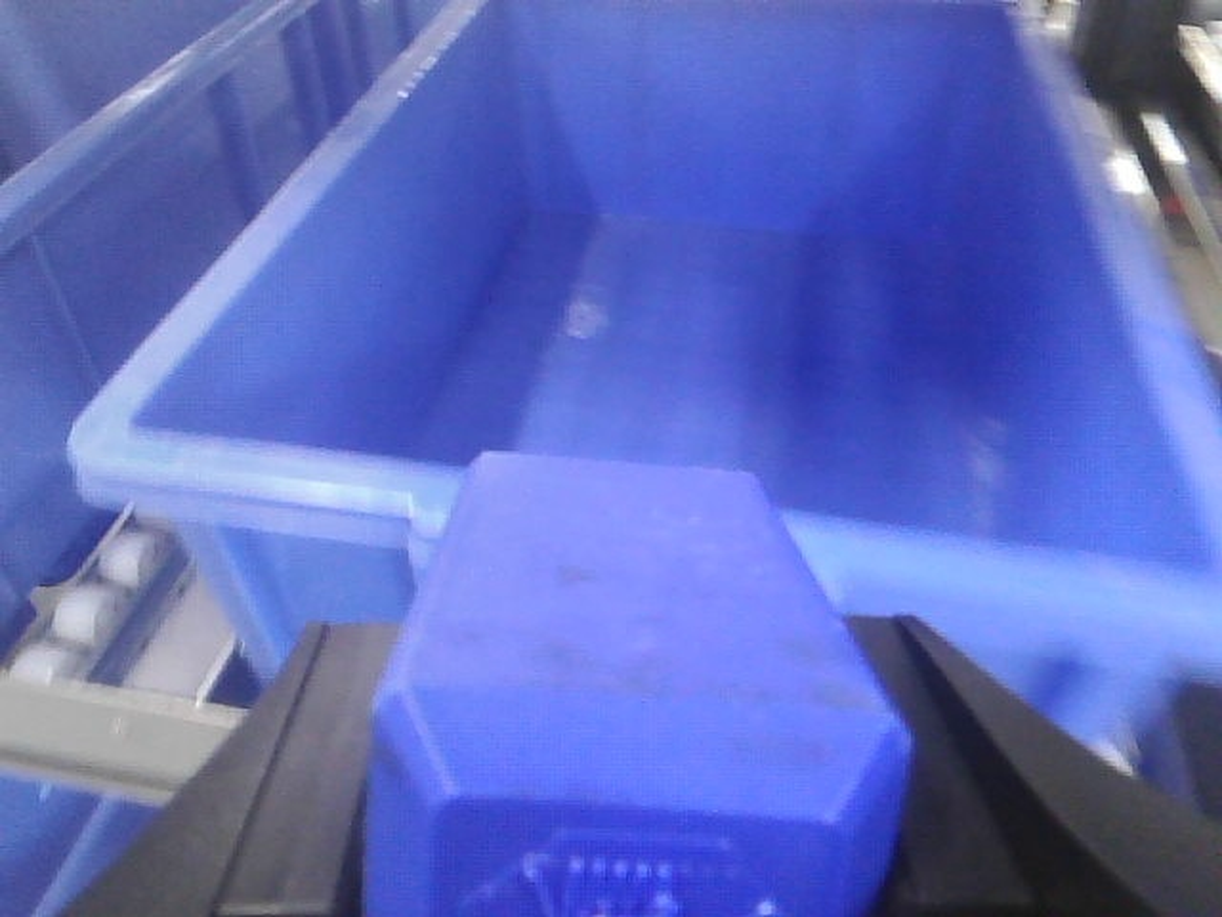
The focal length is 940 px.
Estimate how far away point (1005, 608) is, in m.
0.267
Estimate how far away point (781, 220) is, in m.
0.682
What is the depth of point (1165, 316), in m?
0.340
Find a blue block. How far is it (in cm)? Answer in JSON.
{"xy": [634, 717], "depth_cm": 7.0}
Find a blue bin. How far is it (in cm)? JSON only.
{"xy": [812, 247], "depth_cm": 67.3}
